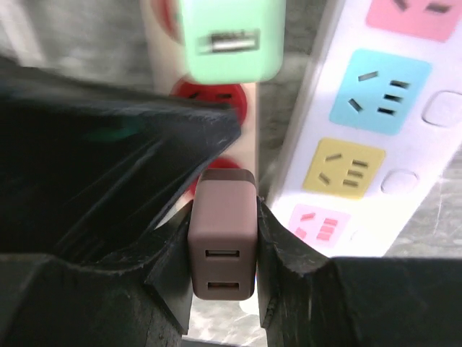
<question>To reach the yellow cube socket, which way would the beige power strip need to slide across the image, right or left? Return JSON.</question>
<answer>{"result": "right"}</answer>
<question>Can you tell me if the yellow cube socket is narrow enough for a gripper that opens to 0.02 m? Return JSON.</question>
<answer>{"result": false}</answer>
